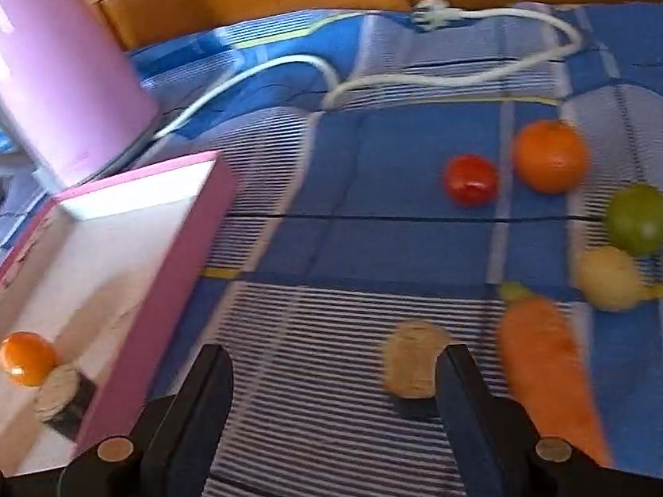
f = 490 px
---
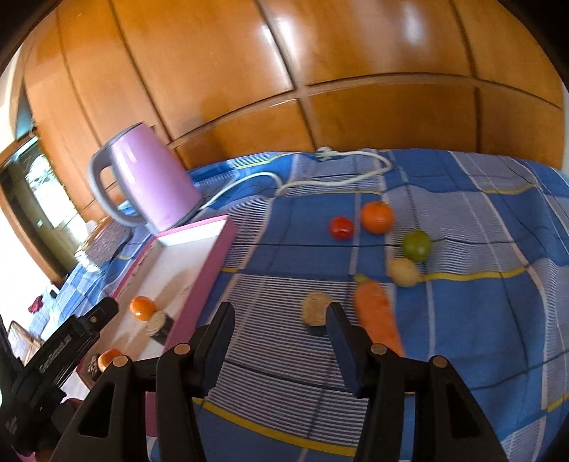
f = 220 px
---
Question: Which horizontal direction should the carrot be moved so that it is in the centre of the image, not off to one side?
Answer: left

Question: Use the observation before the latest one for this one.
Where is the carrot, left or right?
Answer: right

